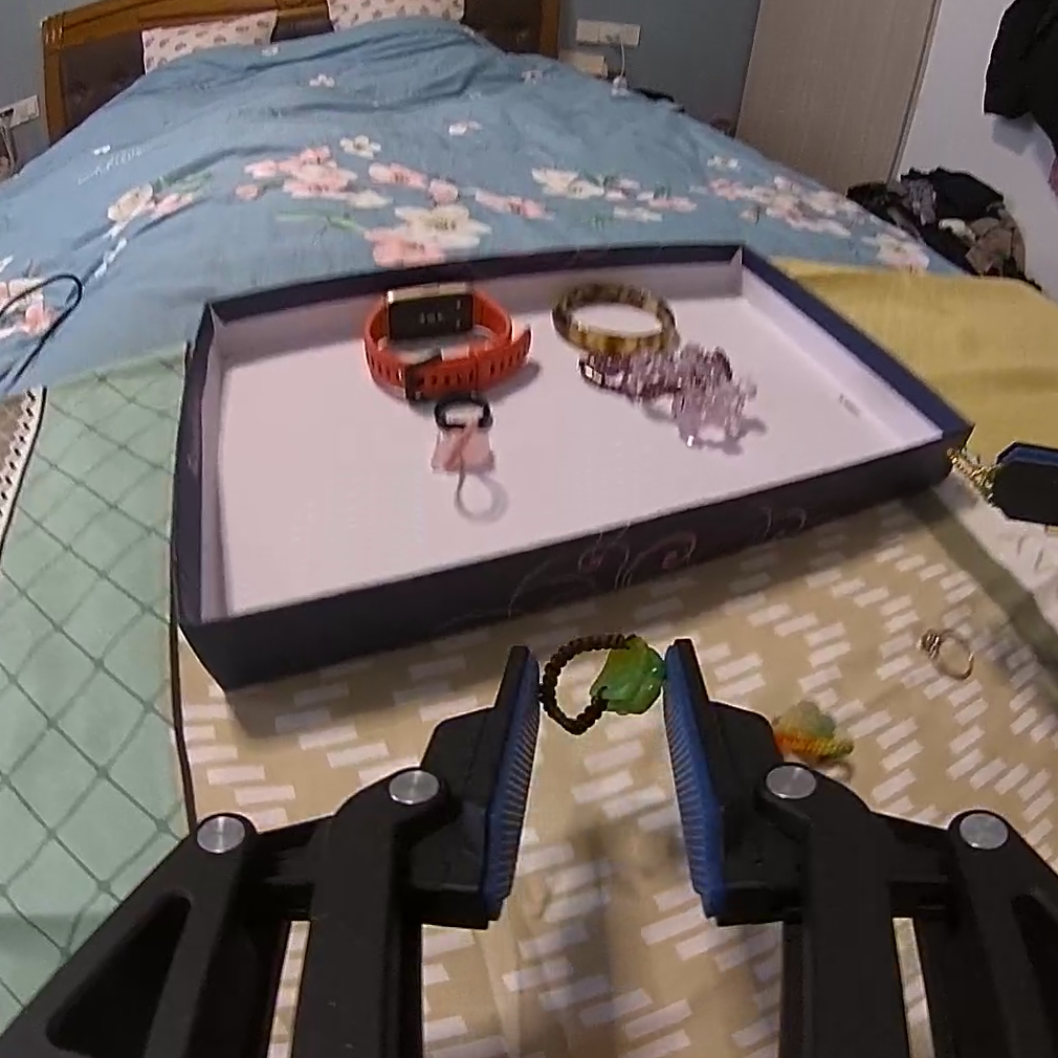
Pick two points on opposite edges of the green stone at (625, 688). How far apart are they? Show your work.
Real span ~ 1.5 cm
Edges: (614, 712), (648, 646)
Span in pixels = sqrt((648 - 614)**2 + (712 - 646)**2) = 74 px
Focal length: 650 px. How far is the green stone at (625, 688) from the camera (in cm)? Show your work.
Depth = focal length * real span / span in pixels = 650 * 1.5 / 74 = 13.2 cm
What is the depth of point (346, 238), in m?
0.49
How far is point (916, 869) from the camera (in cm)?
6.3
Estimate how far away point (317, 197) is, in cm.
54.1
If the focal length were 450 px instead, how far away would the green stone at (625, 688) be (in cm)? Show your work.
Depth = focal length * real span / span in pixels = 450 * 1.5 / 74 = 9.1 cm
